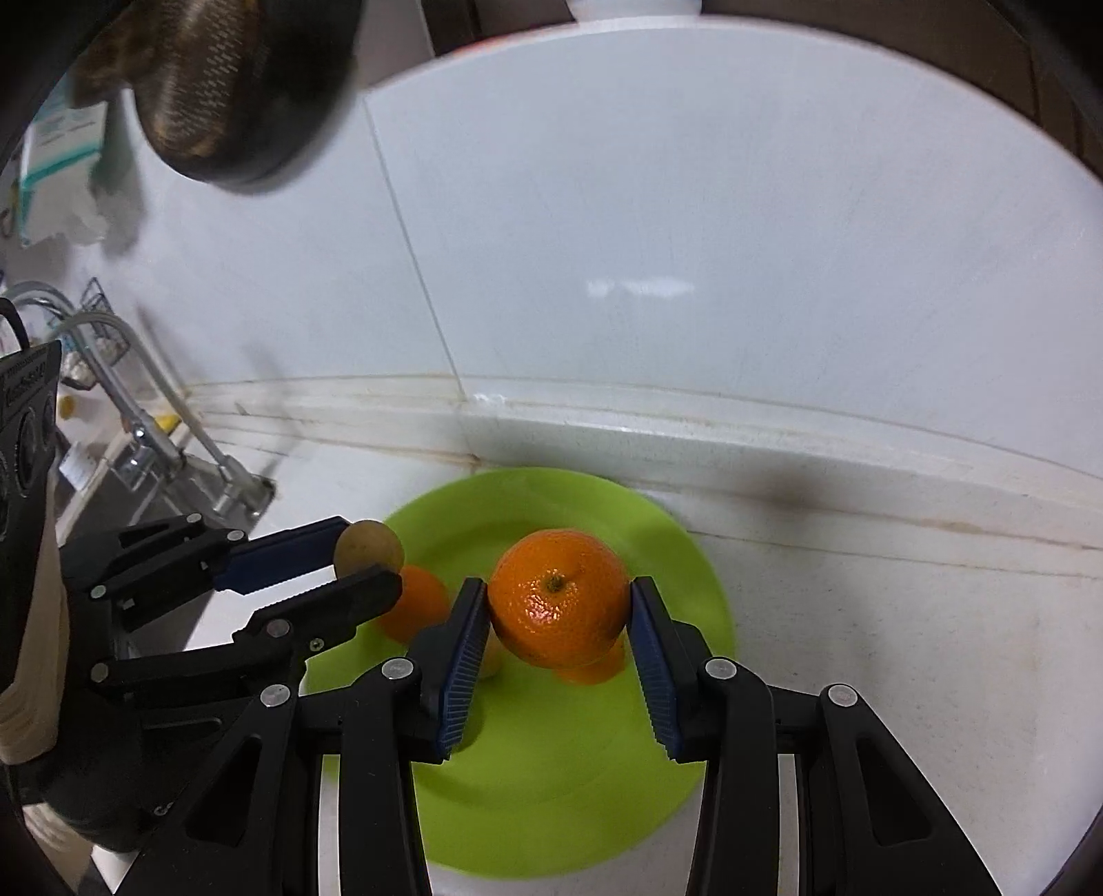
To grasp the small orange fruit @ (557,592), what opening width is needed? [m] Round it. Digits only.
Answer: 0.04
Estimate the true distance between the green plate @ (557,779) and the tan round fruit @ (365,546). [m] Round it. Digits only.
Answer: 0.13
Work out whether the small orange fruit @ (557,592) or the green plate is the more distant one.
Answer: green plate
